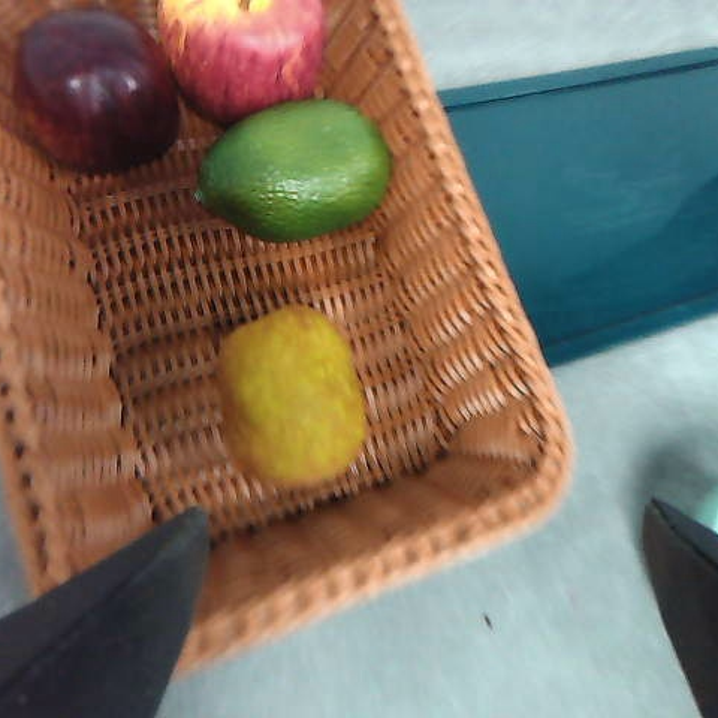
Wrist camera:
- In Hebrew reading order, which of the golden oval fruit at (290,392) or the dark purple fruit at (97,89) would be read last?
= the dark purple fruit
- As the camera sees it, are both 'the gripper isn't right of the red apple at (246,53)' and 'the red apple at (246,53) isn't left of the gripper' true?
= no
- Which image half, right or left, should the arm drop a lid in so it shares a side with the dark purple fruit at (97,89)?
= left
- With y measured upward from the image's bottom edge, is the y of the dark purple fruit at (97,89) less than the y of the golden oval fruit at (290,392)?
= no
